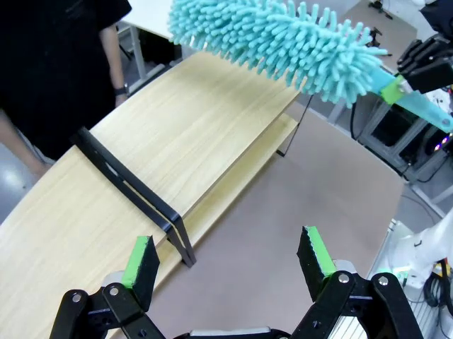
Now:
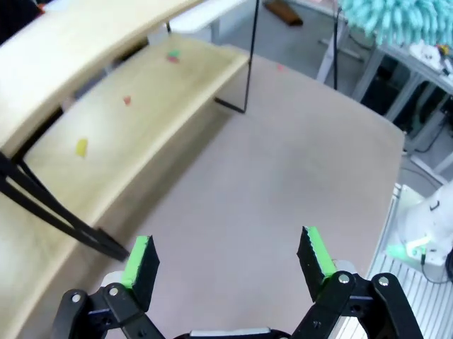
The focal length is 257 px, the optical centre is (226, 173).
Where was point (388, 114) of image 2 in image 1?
[396, 146]
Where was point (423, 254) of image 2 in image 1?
[405, 278]
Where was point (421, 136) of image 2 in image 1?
[424, 168]
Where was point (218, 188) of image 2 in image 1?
[263, 217]
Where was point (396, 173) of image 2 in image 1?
[392, 215]
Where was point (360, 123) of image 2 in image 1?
[371, 172]
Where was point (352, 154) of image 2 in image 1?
[361, 197]
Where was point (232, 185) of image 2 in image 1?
[273, 215]
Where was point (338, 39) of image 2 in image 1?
hidden
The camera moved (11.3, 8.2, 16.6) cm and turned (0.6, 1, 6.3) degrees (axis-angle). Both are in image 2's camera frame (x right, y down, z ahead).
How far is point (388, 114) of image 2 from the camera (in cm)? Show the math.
In image 1: (396, 146)
Lens distortion: too large to triangulate
Depth by eye ≈ 145.8 cm
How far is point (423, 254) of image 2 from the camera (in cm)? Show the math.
In image 1: (405, 278)
Lens distortion: too large to triangulate
Depth by eye ≈ 50.9 cm
